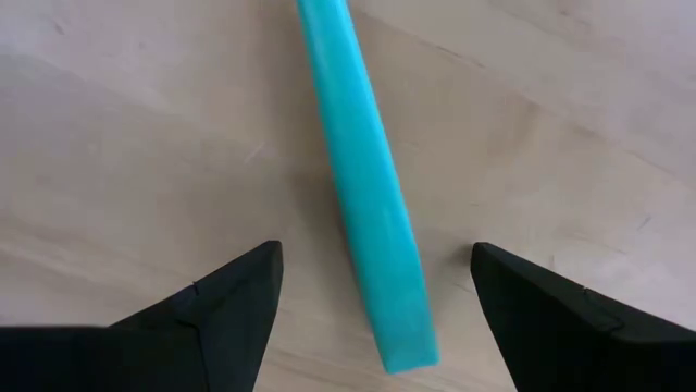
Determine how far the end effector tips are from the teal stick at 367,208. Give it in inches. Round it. 1
